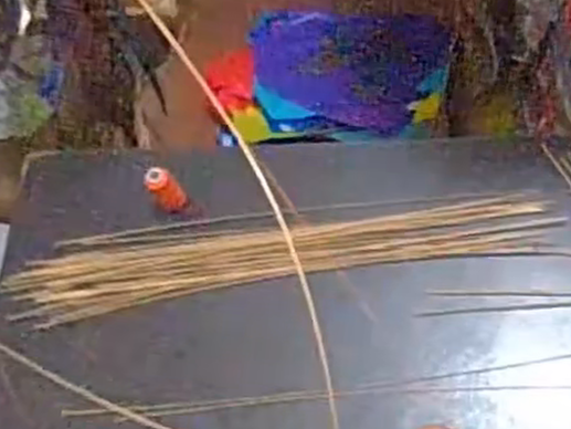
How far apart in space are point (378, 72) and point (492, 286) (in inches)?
33.25

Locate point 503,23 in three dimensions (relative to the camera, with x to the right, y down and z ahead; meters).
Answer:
(0.403, -0.355, 1.475)

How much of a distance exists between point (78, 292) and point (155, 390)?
11.3cm

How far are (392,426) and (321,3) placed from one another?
3.288 feet

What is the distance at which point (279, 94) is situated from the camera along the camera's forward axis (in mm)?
1479

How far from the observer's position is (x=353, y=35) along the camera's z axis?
1.50 meters

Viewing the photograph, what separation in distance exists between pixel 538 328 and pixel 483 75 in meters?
0.88

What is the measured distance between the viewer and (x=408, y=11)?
4.949ft

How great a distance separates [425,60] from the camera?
1.48 metres

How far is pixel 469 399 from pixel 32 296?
0.39 meters

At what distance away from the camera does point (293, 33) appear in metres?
1.49

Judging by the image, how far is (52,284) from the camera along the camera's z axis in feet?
2.55

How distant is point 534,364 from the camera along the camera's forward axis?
0.68 meters

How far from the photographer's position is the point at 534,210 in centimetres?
74.0

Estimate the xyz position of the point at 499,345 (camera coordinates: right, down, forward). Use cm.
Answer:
(18.3, 11.3, 69.0)

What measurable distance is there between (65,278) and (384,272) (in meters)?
0.28

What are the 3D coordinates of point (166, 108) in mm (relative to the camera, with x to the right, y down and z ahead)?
(-170, -156, 1257)

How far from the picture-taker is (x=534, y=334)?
68.7 centimetres
